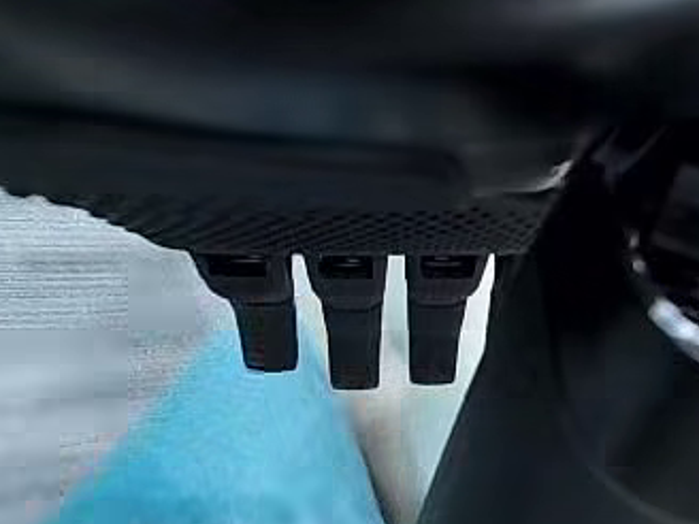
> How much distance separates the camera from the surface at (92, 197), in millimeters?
71 millimeters.
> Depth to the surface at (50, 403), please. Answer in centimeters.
62.5 centimeters.
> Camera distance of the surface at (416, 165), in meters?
0.061 meters.
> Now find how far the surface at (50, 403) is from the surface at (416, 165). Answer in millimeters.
645 millimeters.
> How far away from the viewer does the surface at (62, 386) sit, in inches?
24.9 inches.
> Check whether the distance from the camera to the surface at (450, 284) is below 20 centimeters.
Yes.
